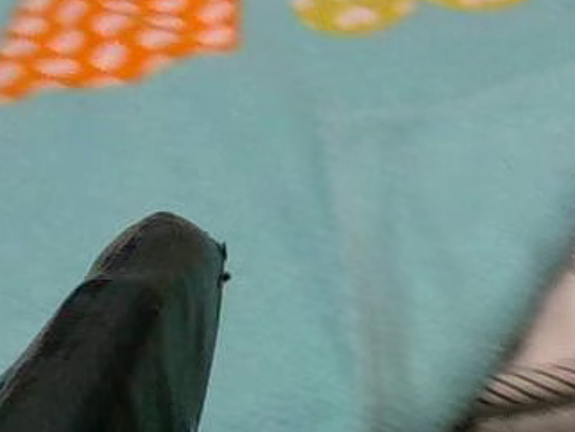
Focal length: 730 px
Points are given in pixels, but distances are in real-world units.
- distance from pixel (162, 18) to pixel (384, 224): 22.0 centimetres
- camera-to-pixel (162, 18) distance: 41.0 centimetres
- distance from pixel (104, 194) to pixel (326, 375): 13.6 centimetres
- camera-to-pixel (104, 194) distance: 30.0 centimetres
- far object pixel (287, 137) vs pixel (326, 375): pixel (287, 137)
